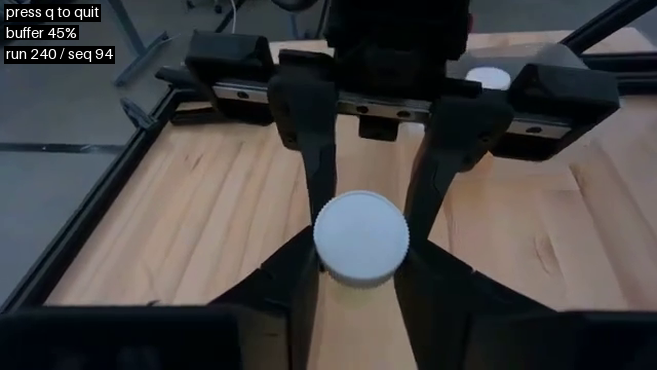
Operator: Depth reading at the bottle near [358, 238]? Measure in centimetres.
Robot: 8.8 centimeters
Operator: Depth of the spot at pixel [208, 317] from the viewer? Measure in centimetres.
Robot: 3.6 centimeters
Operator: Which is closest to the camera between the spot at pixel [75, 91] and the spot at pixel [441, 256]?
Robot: the spot at pixel [441, 256]
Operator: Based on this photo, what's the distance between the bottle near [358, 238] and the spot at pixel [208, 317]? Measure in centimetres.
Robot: 5.6 centimeters
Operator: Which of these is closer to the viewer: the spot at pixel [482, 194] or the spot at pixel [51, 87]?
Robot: the spot at pixel [482, 194]
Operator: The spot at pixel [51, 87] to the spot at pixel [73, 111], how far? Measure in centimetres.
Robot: 45.9 centimeters
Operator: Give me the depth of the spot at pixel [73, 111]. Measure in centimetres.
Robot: 211.1 centimeters
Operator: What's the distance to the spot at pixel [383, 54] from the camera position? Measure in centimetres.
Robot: 14.7 centimeters
